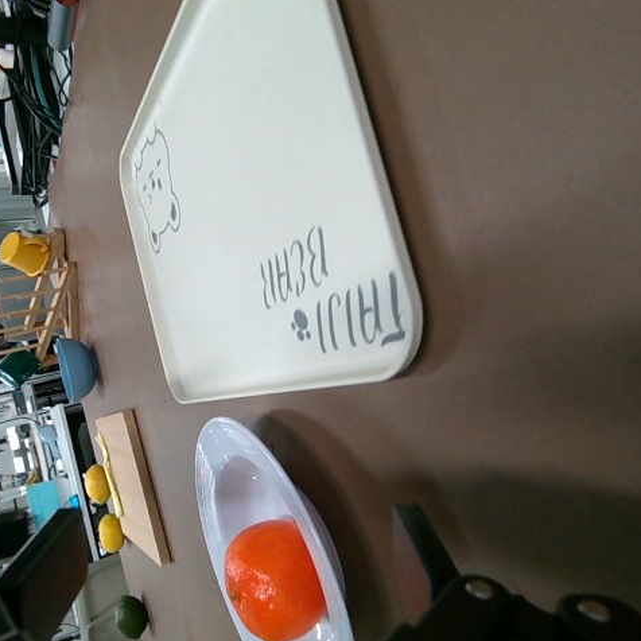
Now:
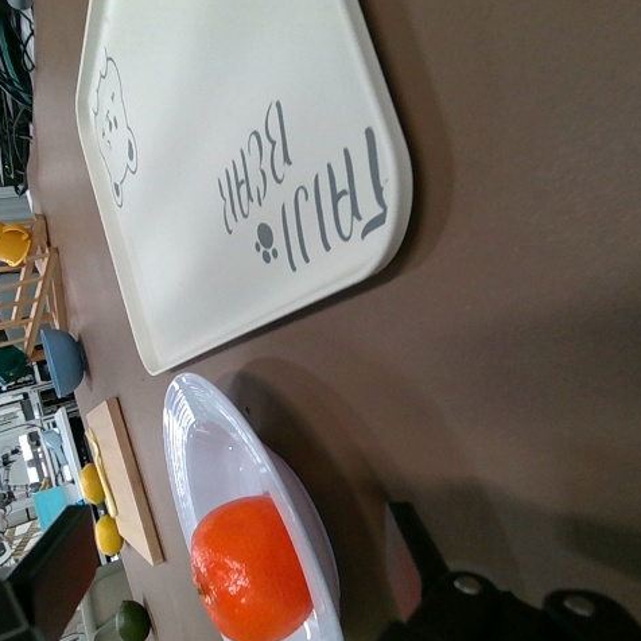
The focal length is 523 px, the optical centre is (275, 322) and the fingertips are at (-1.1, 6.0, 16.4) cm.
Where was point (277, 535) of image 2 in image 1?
[298, 553]
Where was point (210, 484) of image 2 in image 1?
[235, 506]
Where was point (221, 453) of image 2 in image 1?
[246, 481]
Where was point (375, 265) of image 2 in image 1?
[393, 373]
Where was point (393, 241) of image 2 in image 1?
[407, 360]
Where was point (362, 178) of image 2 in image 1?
[385, 304]
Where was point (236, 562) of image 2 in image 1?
[266, 575]
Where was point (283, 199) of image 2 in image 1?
[318, 298]
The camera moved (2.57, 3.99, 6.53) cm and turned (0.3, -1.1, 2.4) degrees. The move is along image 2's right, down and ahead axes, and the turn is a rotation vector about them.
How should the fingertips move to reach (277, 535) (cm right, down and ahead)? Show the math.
Match in image 1: (298, 553)
Lens distortion: small
With the camera's turn undone = (298, 553) rotated by (-0.3, 1.1, -2.4) degrees = (318, 555)
Disparity in x = 318 - 277 = 41 px
Pixels from centre = 318 - 275 = 43 px
Depth = (focal length * move right - pixels from centre * move ahead) / disparity = (523 * 2.57 - 43 * 6.53) / 41 = (1344.11 - 280.79) / 41 = 1063.32 / 41 = 25.9 cm
Right of the camera = (x - centre x) * depth / focal length = (277 - 275) * 25.9 / 523 = 0.1 cm
Down from the camera = (y - centre y) * depth / focal length = (535 - 322) * 25.9 / 523 = 10.5 cm
From the fingertips = (right, down, depth) - fingertips = (0.1, 10.5, 25.9) - (-1.1, 6.0, 16.4) = (1.2, 4.5, 9.5) cm
Between the fingers? no
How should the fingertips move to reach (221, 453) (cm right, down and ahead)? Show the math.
Match in image 1: (246, 481)
Lens distortion: small
With the camera's turn undone = (246, 481) rotated by (-0.3, 1.1, -2.4) degrees = (263, 485)
Disparity in x = 263 - 221 = 42 px
Pixels from centre = 263 - 275 = -12 px
Depth = (focal length * move right - pixels from centre * move ahead) / disparity = (523 * 2.57 - (-12) * 6.53) / 42 = (1344.11 - (-78.36)) / 42 = 1422.47 / 42 = 33.9 cm
Right of the camera = (x - centre x) * depth / focal length = (221 - 275) * 33.9 / 523 = -3.5 cm
Down from the camera = (y - centre y) * depth / focal length = (453 - 322) * 33.9 / 523 = 8.5 cm
From the fingertips = (right, down, depth) - fingertips = (-3.5, 8.5, 33.9) - (-1.1, 6.0, 16.4) = (-2.4, 2.5, 17.5) cm
Between the fingers? no
